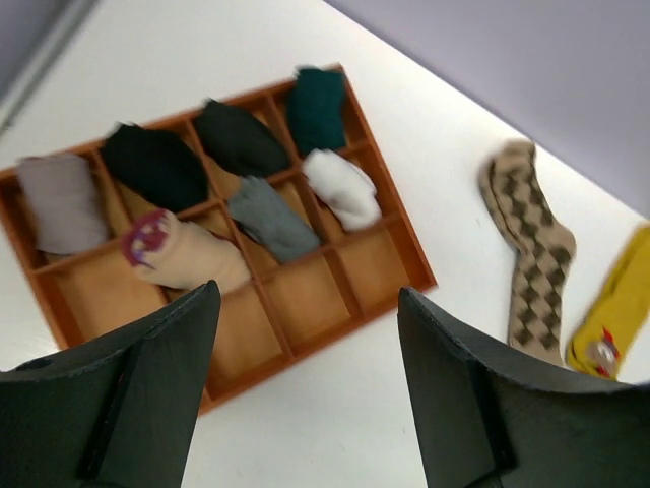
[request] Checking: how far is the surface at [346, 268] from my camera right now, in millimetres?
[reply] 448 mm
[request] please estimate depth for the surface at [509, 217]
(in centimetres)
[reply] 51.3 cm
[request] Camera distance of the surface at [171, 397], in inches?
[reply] 4.1 in
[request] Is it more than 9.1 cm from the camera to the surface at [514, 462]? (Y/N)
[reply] N
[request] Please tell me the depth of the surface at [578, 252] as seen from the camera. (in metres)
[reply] 0.551 m
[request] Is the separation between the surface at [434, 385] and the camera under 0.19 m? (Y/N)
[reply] Y
